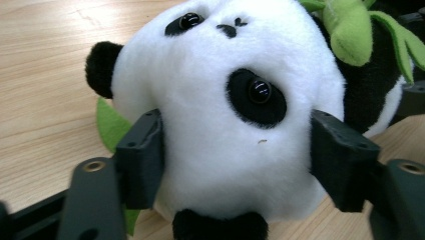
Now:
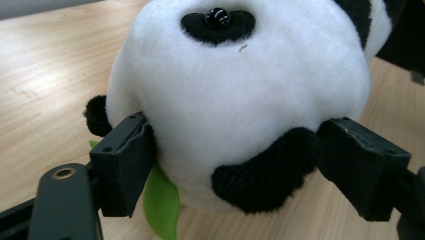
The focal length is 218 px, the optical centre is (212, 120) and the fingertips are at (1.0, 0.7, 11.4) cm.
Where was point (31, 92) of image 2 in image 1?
[95, 20]
